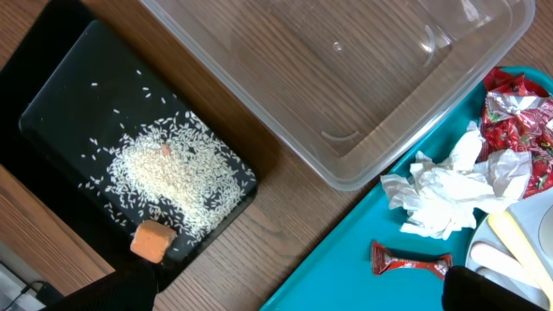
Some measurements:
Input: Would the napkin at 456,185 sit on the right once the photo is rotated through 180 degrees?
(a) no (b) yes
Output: (a) no
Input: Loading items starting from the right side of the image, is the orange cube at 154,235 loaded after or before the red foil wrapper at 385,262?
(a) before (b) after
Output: (b) after
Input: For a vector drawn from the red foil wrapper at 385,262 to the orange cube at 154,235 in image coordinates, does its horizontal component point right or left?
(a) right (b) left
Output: (b) left
